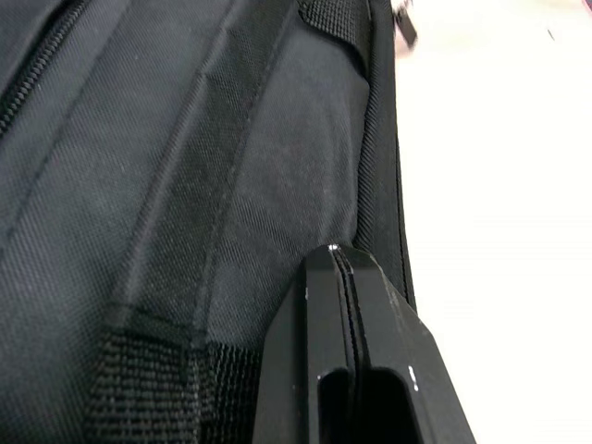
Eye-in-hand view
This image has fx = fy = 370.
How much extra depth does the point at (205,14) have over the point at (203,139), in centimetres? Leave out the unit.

2

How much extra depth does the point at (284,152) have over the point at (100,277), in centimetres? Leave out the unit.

4

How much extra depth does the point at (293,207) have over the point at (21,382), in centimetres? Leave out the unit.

4

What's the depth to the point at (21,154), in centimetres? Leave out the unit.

8

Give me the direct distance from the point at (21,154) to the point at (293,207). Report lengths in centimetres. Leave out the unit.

7

